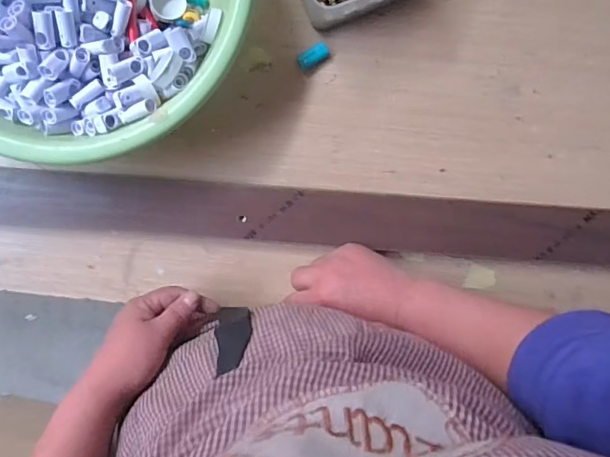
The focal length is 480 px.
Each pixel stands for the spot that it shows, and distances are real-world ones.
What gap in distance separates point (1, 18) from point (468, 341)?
50.0 centimetres

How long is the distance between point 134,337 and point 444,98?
0.396 meters

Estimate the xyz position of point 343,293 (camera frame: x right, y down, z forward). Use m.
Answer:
(0.034, 0.057, 0.471)

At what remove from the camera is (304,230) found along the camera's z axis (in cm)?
52.7

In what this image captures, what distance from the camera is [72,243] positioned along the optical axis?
1.722ft

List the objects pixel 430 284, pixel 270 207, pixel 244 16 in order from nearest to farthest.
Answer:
pixel 244 16, pixel 430 284, pixel 270 207

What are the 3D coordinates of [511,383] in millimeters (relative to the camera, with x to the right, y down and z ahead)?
(146, 107, 375)

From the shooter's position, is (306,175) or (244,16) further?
(306,175)

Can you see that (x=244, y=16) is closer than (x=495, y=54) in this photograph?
Yes

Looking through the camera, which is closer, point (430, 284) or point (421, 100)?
point (430, 284)

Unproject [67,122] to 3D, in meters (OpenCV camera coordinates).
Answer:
(-0.227, -0.102, 0.434)

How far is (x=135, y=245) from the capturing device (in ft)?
1.727

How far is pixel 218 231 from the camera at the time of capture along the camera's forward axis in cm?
53.5

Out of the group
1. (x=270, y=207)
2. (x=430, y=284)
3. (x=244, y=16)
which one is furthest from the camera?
(x=270, y=207)

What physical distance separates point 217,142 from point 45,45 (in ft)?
0.642

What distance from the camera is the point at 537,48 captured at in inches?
20.56

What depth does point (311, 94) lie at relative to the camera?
0.514m

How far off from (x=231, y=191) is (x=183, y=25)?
0.181 meters

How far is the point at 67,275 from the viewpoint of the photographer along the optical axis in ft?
1.735

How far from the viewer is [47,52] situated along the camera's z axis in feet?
1.387

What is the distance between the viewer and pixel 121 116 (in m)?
0.429

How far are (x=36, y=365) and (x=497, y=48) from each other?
4.378 ft

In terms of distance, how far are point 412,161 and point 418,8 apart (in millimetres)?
170
